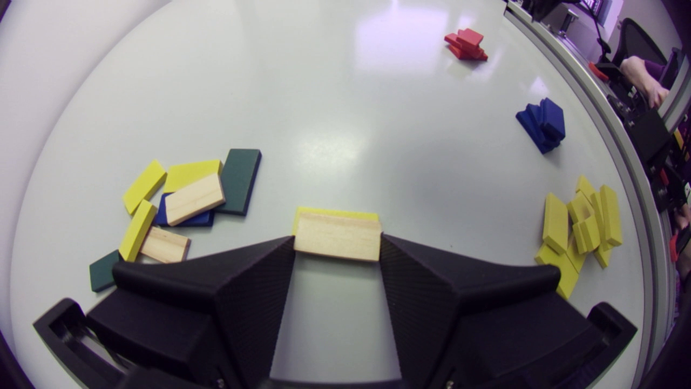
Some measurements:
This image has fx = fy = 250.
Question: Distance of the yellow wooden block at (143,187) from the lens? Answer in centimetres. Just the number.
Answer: 13.3

